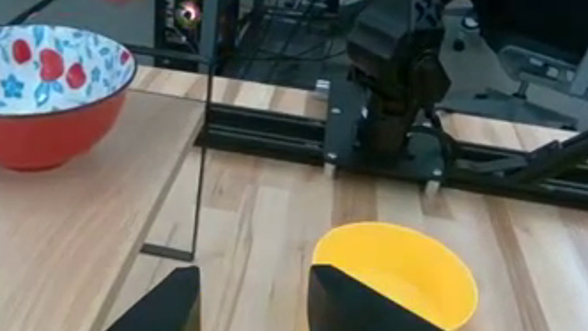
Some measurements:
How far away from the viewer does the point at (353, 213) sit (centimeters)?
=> ~57.4 cm.
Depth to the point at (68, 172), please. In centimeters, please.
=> ~30.8 cm.
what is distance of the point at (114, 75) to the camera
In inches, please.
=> ~12.4 in.
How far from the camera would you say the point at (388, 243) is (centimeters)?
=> ~48.3 cm.
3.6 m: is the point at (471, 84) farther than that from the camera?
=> No.
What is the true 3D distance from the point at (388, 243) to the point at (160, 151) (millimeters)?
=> ~222 mm.
